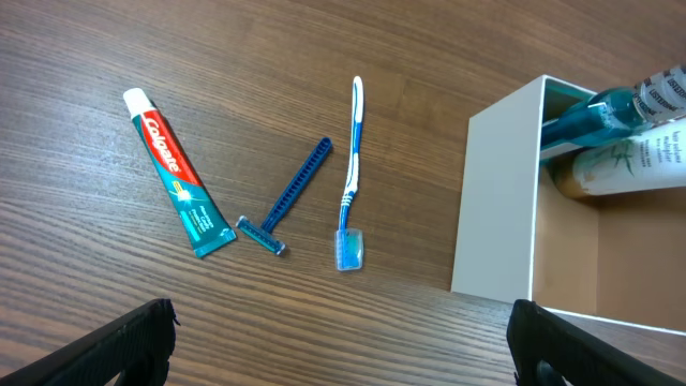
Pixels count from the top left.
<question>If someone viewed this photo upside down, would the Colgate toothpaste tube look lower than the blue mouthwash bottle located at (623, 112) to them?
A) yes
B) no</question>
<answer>B</answer>
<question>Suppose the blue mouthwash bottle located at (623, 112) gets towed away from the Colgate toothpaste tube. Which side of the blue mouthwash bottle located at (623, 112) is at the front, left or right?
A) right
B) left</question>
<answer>A</answer>
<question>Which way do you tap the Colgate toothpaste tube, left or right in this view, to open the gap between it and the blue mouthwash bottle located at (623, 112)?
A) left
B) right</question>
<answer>A</answer>
